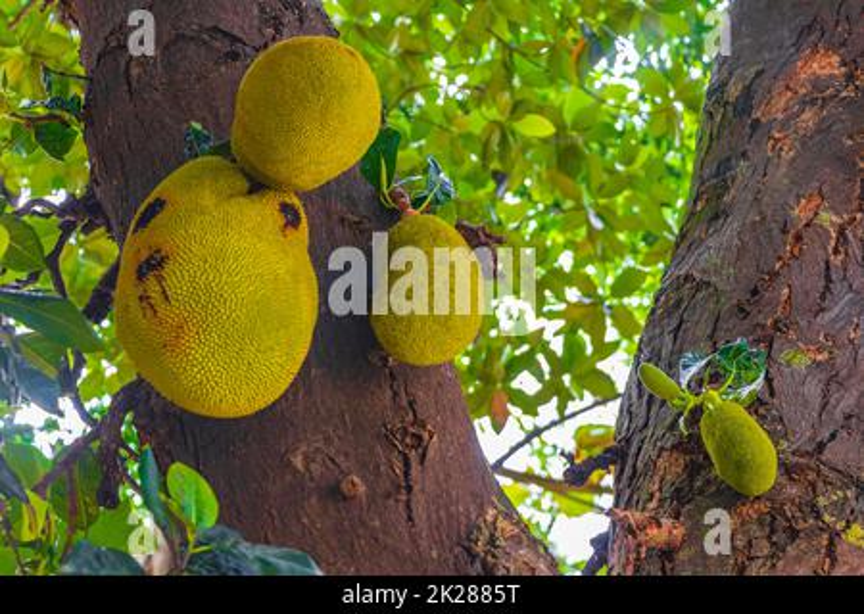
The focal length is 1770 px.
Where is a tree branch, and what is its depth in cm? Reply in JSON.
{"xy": [548, 428], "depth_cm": 415.1}
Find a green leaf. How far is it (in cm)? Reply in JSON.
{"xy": [246, 557], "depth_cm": 235.4}
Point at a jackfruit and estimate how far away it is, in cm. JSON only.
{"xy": [217, 290], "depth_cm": 265.6}
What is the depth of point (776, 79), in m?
3.65
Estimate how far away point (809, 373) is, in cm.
315.3
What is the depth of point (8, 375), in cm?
285.9
